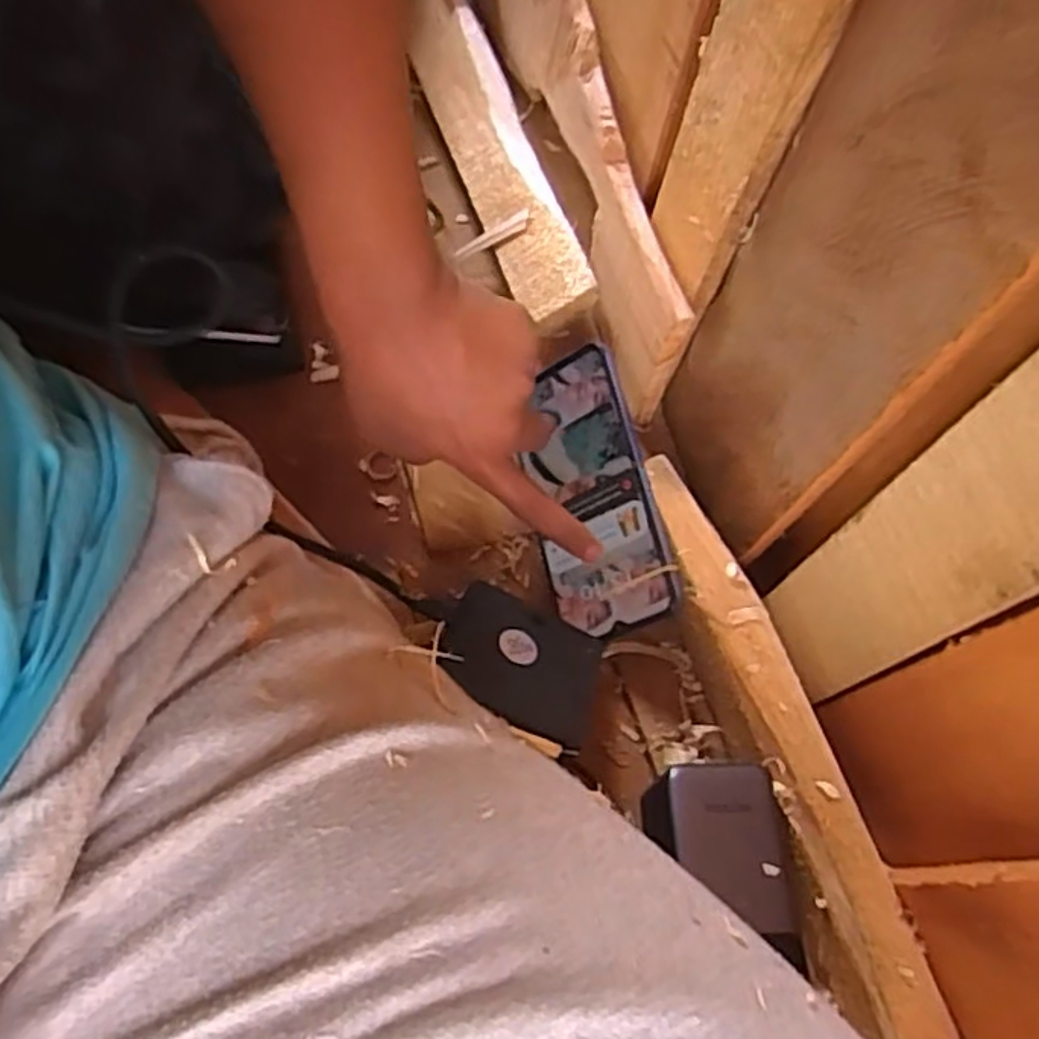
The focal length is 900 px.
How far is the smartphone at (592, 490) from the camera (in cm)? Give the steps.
Edge pixels: (549, 365), (628, 626)
True span across the view ≈ 14.6 cm
Apparent span = sqrt((628 - 549)^2 + (626 - 365)^2) = 273 px
Distance from the camera = focal length * true span / apparent span = 900 * 14.6 / 273 = 48.1 cm
